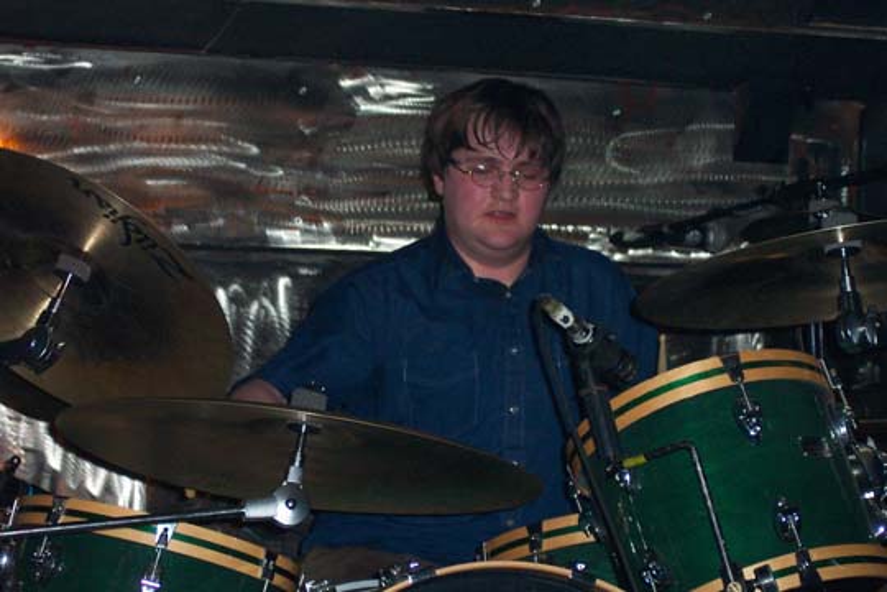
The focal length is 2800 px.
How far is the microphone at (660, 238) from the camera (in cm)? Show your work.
Edges: (607, 236), (729, 236)
Physical size across the view ≈ 16.1 cm
Apparent size = 729 - 607 = 122 px
Depth = focal length × physical size / apparent size = 2800 × 16.1 / 122 = 369.5 cm
